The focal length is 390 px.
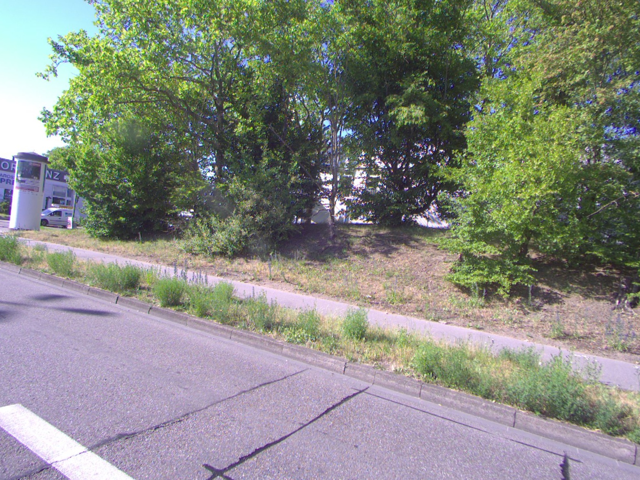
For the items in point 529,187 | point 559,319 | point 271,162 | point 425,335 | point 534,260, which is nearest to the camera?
point 425,335

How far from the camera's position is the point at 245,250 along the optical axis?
46.3 feet

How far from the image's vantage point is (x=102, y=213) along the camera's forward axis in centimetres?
1622

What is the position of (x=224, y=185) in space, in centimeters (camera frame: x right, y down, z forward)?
(-406, -220, 1657)

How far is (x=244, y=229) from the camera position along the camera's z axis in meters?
13.8

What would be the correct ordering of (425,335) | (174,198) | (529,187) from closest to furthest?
(425,335) → (529,187) → (174,198)

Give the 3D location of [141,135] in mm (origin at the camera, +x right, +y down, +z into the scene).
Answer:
(-7217, -4045, 15743)

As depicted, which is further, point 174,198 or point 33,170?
point 33,170

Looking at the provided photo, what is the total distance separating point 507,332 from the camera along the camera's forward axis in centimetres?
827

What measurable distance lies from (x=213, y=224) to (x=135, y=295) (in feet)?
21.6

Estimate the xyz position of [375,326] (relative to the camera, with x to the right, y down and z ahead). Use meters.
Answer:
(0.98, 1.47, 6.97)

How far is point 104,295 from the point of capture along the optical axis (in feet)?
25.8

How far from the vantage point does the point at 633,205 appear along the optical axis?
8.50 metres

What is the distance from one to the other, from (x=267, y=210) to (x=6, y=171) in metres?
48.7

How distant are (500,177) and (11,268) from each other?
486 inches

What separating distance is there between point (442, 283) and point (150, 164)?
13.7m

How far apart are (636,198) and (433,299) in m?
4.93

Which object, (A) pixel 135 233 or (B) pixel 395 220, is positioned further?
(A) pixel 135 233

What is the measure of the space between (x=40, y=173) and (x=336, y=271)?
59.8 ft

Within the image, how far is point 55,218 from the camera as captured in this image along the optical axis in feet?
121

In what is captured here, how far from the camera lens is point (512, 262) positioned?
33.3ft

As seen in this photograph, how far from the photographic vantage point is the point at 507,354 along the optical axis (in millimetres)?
5962

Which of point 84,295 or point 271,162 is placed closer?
point 84,295
